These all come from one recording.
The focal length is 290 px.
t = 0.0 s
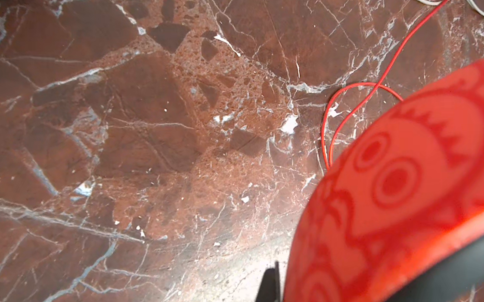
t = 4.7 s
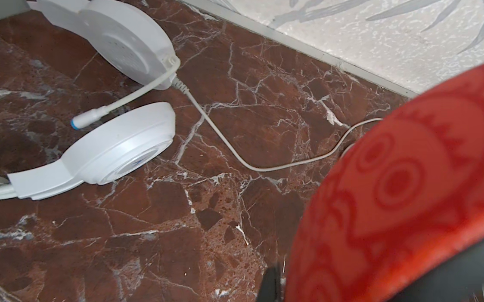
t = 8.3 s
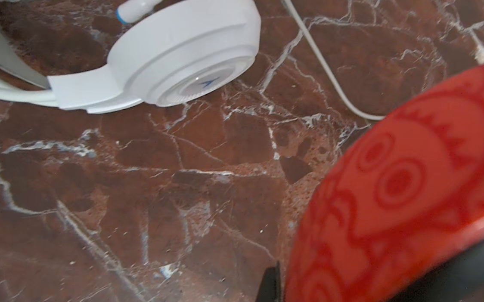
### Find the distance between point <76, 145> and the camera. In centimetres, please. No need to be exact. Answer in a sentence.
The distance between the lens and point <76, 145> is 24 cm.

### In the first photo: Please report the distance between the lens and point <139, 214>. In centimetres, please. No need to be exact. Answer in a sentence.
Point <139, 214> has a depth from the camera of 25 cm.

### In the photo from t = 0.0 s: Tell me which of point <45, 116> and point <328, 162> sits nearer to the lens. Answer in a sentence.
Between point <45, 116> and point <328, 162>, the one closer to the camera is point <45, 116>.

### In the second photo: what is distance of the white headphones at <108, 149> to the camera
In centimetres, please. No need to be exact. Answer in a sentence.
The camera is separated from the white headphones at <108, 149> by 25 cm.

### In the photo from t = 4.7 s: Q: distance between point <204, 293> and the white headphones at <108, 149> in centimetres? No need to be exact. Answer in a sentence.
The vector from point <204, 293> to the white headphones at <108, 149> has a length of 19 cm.

